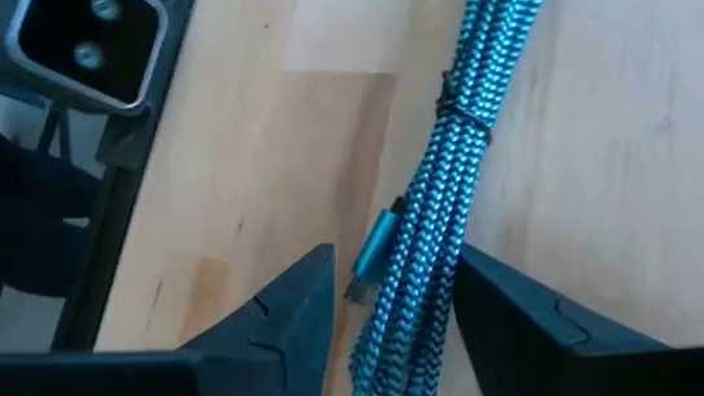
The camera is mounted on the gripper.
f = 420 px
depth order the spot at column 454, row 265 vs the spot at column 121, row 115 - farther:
spot at column 121, row 115
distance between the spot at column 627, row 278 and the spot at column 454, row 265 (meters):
0.033
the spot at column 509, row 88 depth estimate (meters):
0.093
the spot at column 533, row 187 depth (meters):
0.087
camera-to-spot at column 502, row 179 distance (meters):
0.091
